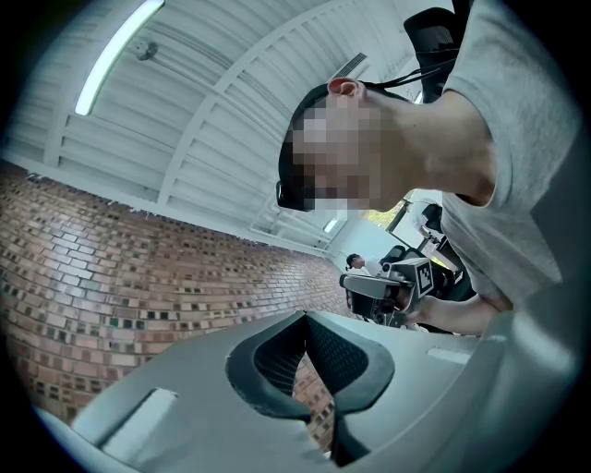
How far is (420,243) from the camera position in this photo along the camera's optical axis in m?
2.430

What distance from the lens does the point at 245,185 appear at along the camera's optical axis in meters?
1.822

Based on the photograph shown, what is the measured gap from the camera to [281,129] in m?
1.589

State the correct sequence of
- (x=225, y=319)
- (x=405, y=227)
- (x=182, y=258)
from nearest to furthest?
(x=225, y=319) → (x=182, y=258) → (x=405, y=227)

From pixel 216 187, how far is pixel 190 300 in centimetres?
145.7

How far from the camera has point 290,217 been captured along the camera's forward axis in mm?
2241

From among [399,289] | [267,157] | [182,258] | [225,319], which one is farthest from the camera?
[267,157]

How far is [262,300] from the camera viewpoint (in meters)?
1.077

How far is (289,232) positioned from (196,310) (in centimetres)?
206.0

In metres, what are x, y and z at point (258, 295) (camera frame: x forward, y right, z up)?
(1.103, -0.328, -0.496)

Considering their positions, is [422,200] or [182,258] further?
[422,200]

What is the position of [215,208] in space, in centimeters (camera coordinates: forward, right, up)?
(177.3, -114.0, 39.5)

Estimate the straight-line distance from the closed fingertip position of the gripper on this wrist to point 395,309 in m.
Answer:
0.221

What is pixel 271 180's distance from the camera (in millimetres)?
1976

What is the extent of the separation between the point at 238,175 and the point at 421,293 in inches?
80.02

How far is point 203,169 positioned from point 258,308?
5.446 ft

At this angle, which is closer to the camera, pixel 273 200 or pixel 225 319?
pixel 225 319

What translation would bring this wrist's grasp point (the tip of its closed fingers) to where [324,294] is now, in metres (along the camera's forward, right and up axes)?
(1.660, 0.361, -0.722)

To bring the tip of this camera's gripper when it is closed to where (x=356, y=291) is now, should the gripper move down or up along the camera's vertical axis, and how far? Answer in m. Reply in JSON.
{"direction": "down", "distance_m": 0.037}

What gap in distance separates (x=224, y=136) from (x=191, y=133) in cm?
38.9

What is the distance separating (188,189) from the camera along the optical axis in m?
1.443

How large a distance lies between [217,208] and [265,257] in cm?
98.1

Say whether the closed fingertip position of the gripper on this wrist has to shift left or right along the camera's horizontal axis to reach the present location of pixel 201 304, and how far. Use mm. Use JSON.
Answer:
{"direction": "left", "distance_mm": 603}

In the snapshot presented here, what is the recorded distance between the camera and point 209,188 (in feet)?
5.205

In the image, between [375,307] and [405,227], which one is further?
[405,227]

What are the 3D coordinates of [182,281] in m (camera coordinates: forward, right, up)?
(0.751, -0.763, -0.299)

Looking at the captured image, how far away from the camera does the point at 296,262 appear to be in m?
2.112
